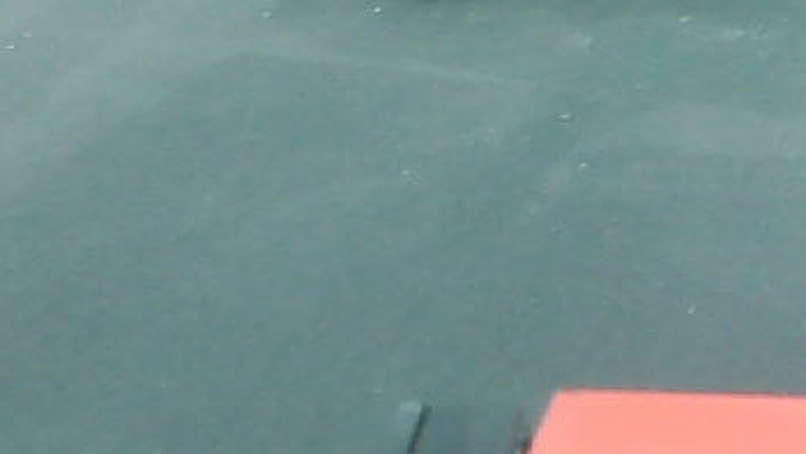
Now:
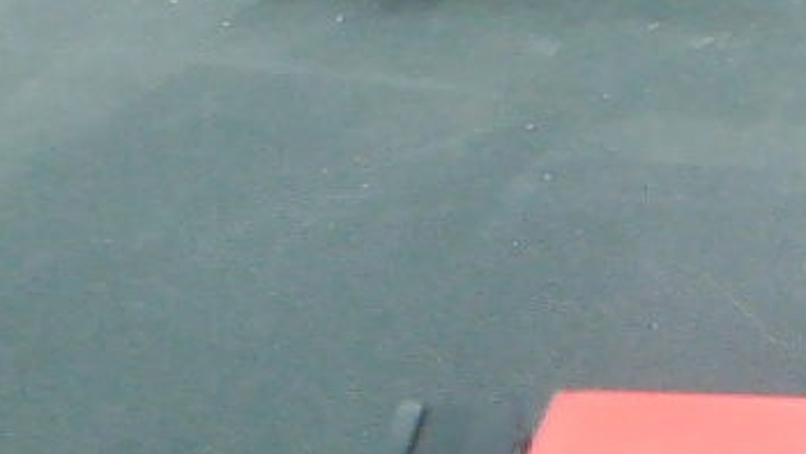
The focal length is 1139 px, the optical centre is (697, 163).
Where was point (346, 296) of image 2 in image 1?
[389, 278]
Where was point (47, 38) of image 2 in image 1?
[92, 26]
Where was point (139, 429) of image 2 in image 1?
[191, 404]
